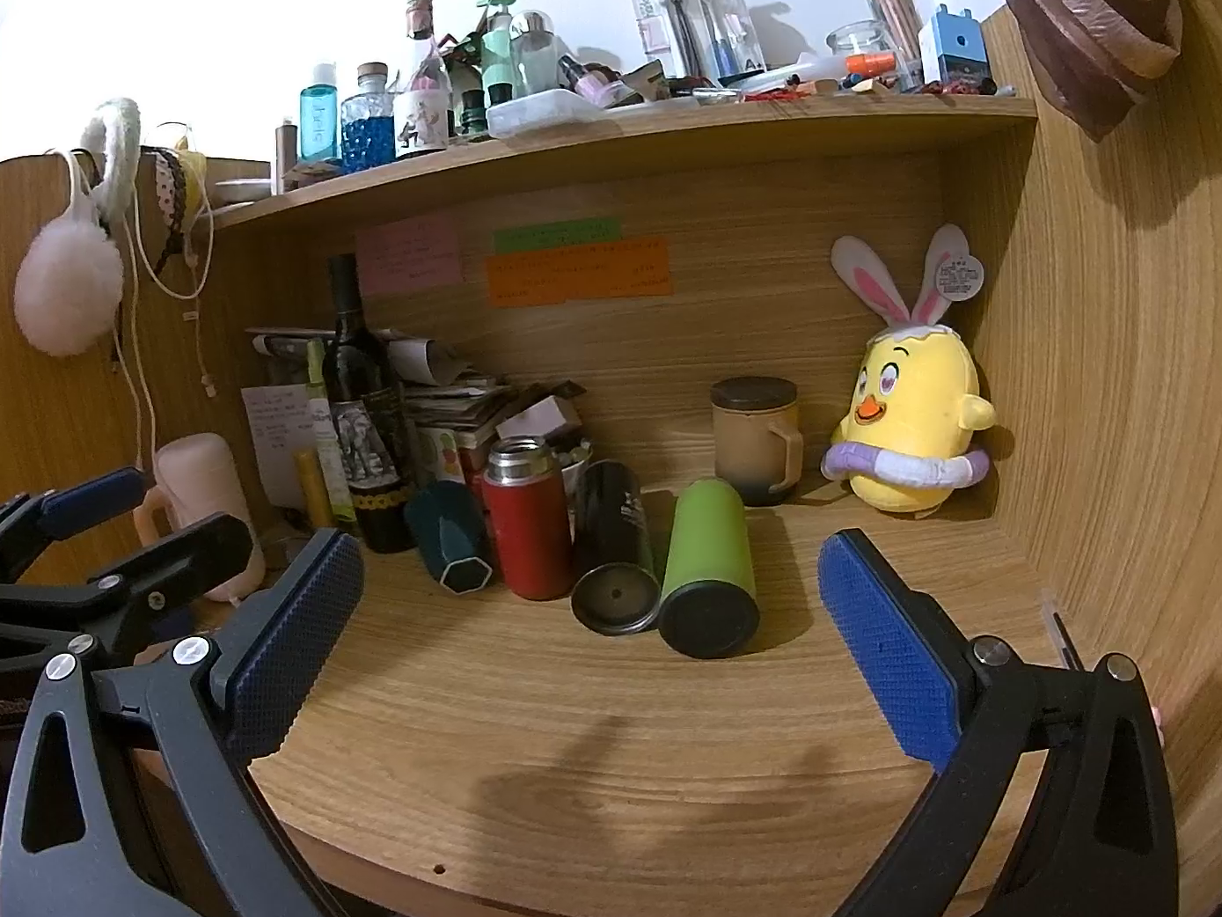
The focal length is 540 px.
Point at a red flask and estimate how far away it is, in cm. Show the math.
Location: (526, 521)
Edge pixels: (490, 527), (568, 511)
Size in pixels = √((568 - 490)² + (527 - 511)²) = 80 px
Actual size ≈ 6.3 cm
Distance from the camera = focal length · actual size / size in pixels = 540 · 6.3 / 80 = 42.5 cm
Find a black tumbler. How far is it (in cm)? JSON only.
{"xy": [614, 547], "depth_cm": 38.1}
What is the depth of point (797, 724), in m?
0.253
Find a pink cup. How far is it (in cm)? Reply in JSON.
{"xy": [203, 495], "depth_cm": 38.5}
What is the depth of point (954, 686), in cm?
5.6
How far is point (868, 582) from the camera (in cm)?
8.6
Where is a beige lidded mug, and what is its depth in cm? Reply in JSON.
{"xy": [757, 437], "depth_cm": 50.1}
